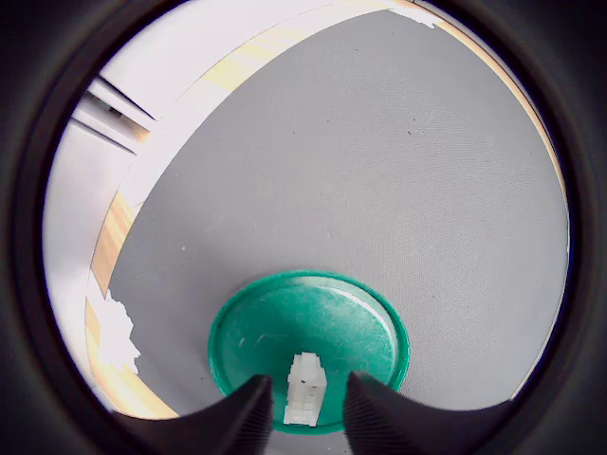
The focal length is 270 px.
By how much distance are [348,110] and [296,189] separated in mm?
44

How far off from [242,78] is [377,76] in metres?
0.070

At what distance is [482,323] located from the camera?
0.315 ft

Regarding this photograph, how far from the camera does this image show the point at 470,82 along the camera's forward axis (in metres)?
0.105

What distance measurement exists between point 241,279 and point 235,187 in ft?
0.122

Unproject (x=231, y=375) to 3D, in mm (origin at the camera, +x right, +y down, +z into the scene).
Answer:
(-33, 62, 97)

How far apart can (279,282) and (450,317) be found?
77 mm

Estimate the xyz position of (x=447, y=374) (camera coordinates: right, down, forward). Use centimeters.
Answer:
(7.3, 7.2, 9.5)

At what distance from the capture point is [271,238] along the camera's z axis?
0.104 metres

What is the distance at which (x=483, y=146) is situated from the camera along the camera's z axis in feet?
0.334

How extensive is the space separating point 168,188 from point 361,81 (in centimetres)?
10.6

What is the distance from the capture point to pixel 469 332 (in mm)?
96

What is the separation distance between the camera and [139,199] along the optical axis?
0.357 feet

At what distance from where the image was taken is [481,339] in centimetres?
9.5

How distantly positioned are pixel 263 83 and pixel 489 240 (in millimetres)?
136

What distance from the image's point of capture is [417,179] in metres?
0.103

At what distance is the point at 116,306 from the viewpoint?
4.18 inches

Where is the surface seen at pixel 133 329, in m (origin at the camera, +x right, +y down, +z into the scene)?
(-0.098, 0.053, 0.105)
